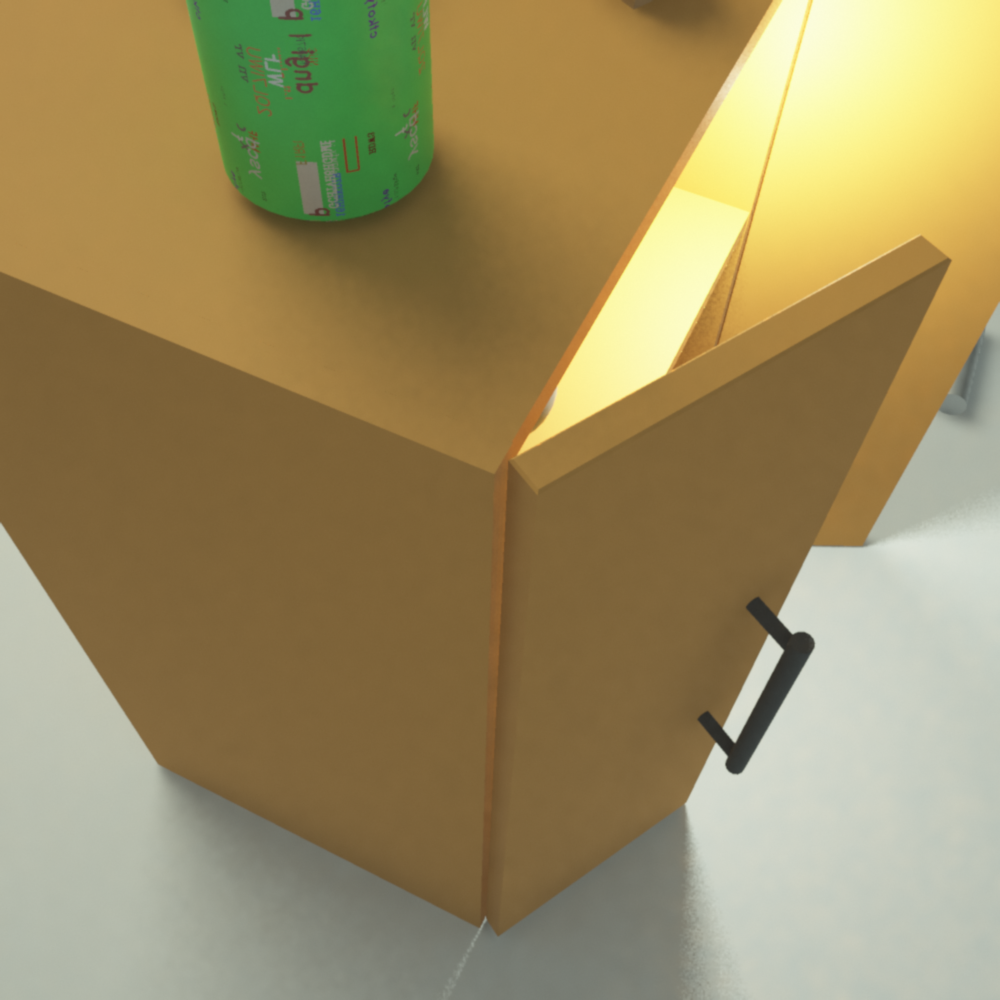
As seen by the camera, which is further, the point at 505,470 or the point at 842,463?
the point at 842,463

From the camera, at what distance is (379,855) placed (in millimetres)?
724

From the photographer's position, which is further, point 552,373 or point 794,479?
point 794,479

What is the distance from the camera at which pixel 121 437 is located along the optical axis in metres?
0.40

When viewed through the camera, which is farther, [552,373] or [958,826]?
[958,826]

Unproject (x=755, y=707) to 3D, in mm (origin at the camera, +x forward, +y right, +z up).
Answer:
(558, 125, -102)

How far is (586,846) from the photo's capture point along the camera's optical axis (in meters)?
0.71

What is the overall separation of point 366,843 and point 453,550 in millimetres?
416

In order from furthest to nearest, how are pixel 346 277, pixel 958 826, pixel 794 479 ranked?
pixel 958 826 > pixel 794 479 > pixel 346 277

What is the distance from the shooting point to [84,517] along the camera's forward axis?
1.585ft

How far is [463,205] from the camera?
1.208ft

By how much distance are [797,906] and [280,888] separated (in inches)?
13.76

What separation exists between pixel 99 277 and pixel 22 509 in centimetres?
20.2

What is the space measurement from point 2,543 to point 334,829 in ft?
1.27

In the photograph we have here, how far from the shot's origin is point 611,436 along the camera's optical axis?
319 millimetres

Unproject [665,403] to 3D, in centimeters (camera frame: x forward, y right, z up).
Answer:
(32.6, 4.7, 2.8)

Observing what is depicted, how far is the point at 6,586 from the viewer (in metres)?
0.89

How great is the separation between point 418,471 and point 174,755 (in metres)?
0.51

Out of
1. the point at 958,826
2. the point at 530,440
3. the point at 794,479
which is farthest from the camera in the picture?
the point at 958,826

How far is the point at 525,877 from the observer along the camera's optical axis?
665 mm

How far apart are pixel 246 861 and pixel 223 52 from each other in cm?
60.3

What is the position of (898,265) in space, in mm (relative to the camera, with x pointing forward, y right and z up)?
(358, 125, 74)

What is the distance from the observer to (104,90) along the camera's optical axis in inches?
15.58
